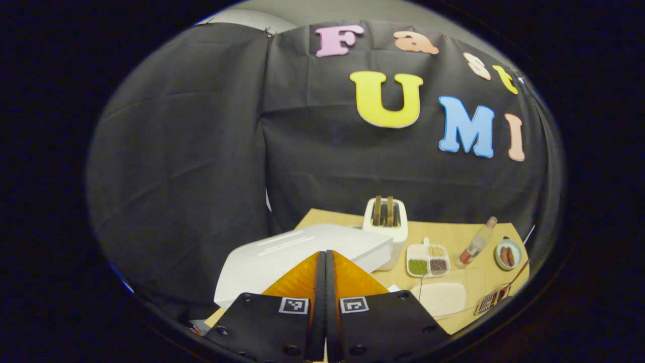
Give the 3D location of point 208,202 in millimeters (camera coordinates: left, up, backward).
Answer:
(548, -101, -626)

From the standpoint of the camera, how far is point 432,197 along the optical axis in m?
0.70

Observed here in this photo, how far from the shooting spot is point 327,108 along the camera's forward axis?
70.1 centimetres

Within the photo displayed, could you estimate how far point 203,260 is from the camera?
580 millimetres

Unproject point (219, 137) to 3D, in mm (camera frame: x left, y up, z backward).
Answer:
(492, 248, -620)

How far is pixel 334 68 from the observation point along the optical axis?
601mm

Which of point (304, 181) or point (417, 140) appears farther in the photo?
point (304, 181)

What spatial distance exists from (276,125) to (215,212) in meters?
0.62

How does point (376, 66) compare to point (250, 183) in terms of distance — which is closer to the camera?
point (376, 66)

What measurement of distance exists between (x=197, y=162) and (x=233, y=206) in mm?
329

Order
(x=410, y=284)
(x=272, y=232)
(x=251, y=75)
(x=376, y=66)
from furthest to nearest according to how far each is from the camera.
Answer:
(x=272, y=232) → (x=251, y=75) → (x=376, y=66) → (x=410, y=284)

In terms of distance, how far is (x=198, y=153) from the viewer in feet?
1.78

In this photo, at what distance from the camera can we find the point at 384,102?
0.61 m

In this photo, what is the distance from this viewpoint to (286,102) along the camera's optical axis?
0.74m

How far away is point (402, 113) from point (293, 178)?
0.71m

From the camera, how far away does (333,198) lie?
895 millimetres

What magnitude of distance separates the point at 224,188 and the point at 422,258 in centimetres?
92.2
